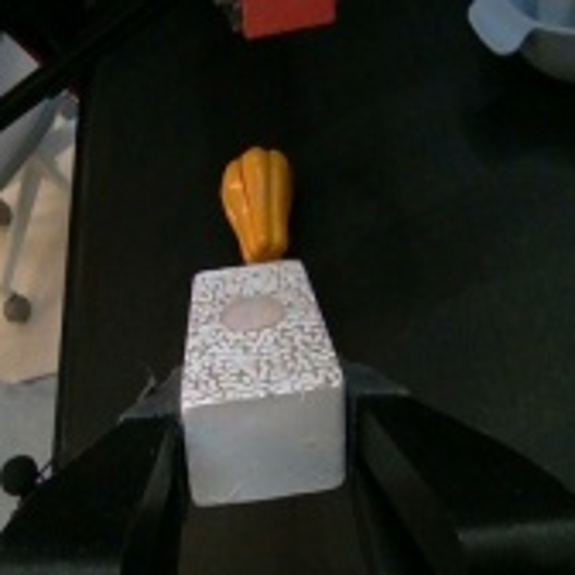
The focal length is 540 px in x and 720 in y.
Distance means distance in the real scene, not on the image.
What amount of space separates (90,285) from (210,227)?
4.81 inches

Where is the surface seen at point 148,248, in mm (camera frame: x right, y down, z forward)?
(-117, -25, 447)

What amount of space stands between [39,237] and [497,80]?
5.666 feet

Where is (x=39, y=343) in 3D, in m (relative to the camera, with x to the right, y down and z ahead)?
(-0.759, 0.129, 1.575)

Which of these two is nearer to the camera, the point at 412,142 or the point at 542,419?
the point at 542,419

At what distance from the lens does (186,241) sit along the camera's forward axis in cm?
43.2

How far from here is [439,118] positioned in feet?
1.242

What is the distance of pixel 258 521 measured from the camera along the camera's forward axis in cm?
32.2

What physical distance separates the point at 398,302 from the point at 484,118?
111mm

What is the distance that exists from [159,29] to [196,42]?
6.9 centimetres

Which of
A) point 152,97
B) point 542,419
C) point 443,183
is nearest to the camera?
point 542,419

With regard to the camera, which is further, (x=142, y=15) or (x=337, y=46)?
(x=142, y=15)

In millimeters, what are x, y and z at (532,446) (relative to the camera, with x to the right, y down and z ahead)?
(122, 60, 278)

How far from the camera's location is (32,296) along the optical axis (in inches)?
66.19

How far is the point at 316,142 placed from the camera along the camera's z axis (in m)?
0.415

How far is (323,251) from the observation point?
14.71 inches

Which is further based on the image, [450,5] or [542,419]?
[450,5]

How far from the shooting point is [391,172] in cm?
37.7

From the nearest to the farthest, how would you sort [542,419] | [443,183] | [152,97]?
[542,419] < [443,183] < [152,97]

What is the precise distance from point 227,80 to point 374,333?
0.810ft

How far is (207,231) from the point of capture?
1.400 feet

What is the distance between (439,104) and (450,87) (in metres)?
0.012

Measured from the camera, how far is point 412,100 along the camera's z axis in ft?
1.291
